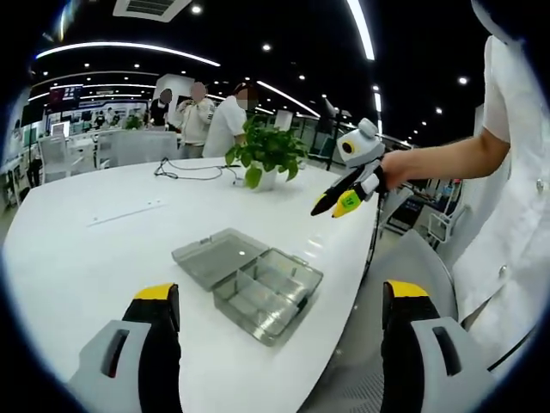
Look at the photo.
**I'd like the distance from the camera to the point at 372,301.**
27.5 cm

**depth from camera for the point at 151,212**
42.2 cm

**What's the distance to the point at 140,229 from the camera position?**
34.0 cm

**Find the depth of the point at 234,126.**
129.6 cm

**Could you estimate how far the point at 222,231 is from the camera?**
37.8 cm

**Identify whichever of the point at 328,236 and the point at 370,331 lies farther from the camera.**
the point at 328,236

